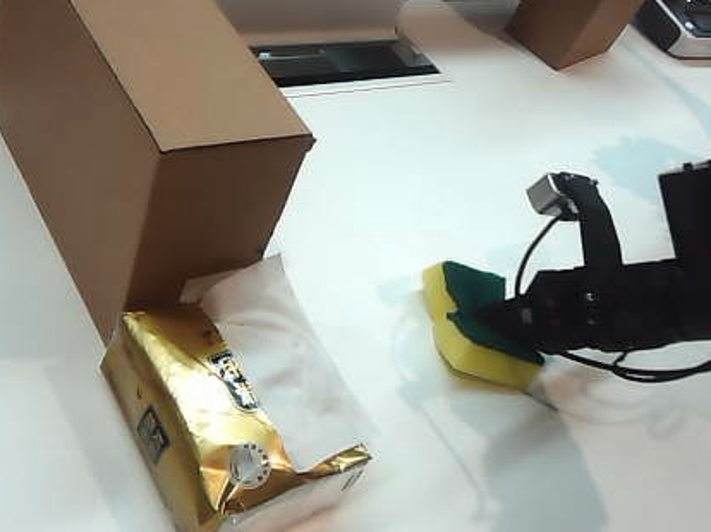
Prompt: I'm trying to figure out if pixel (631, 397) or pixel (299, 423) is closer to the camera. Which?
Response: Pixel (299, 423)

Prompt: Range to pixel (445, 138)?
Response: 82.2 centimeters

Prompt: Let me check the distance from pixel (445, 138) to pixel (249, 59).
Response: 41.2 centimeters

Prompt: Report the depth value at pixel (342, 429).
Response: 44.8 centimeters

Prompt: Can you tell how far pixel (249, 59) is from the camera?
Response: 44.0 centimeters

